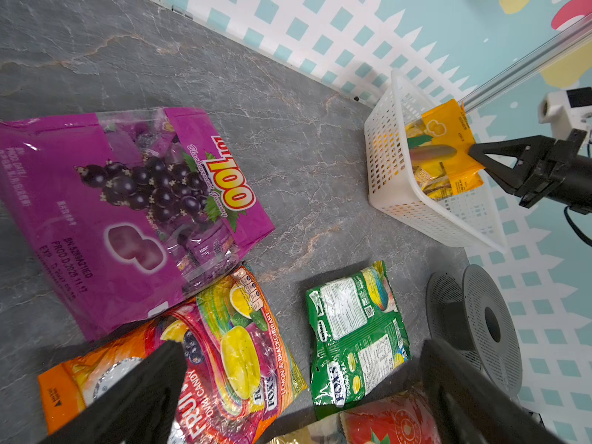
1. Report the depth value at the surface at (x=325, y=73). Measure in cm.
51.7
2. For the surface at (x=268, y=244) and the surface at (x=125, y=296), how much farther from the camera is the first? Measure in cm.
14.6
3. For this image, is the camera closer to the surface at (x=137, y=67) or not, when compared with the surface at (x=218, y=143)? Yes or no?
No.
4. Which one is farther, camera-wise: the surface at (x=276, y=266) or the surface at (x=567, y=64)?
surface at (x=567, y=64)
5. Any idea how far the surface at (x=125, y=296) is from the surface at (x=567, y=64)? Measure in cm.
90.1
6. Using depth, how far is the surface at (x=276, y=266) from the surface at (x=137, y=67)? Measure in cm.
25.7
